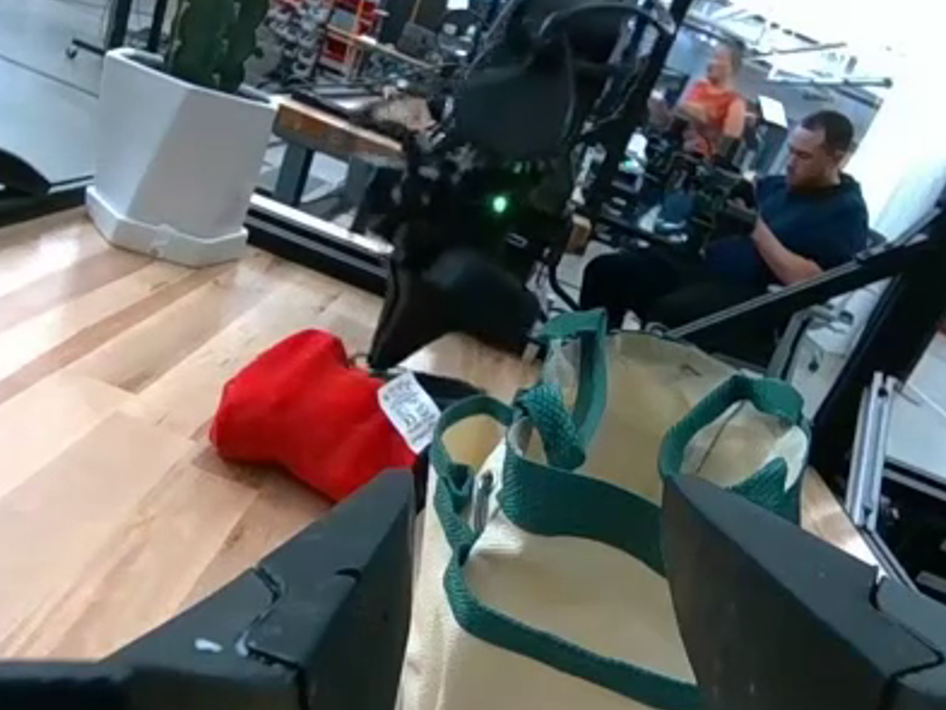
Which way along the left-right axis of the frame is the hand from the red glove? right
If the robot moves its gripper to the left, does the gripper head away from the small white tag? Reply YES or NO. NO.
